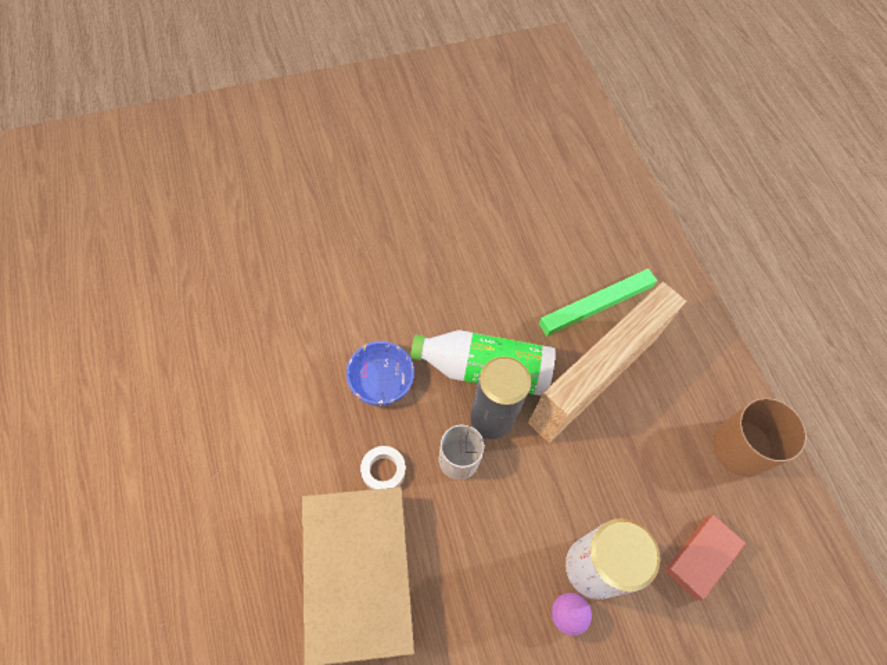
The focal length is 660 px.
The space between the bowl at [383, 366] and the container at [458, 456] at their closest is 0.071m.
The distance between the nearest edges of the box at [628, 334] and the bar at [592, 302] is 0.033m.
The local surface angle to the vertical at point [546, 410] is 0 deg.
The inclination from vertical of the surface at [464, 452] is 89 deg.
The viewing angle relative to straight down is 26 deg.
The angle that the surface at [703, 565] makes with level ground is 0 deg.
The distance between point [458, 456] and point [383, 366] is 0.144m.
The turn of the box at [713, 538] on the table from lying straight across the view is 45 deg.
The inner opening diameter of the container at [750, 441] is 0.070m.
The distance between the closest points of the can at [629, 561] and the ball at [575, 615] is 0.005m.
